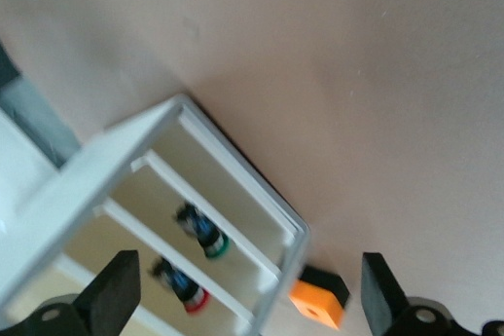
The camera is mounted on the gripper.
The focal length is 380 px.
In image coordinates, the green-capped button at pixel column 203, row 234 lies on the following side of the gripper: left.
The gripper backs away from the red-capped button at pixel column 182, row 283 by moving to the right.
